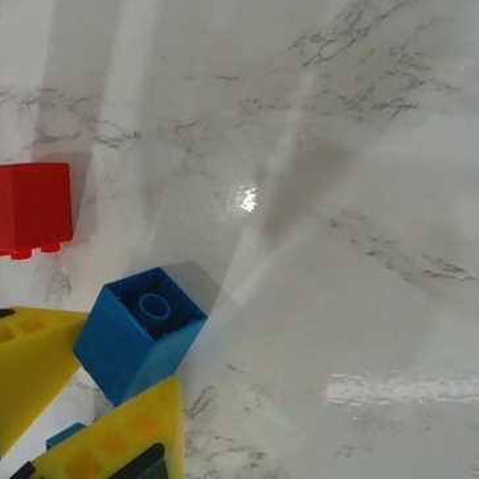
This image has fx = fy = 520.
Looking through the wrist camera, on which side of the gripper would you not find the red lego at 24,215: left or right?
right
Is the red lego at 24,215's pixel column index in the image higher than the hollow-side-up blue lego at 144,323's?
no
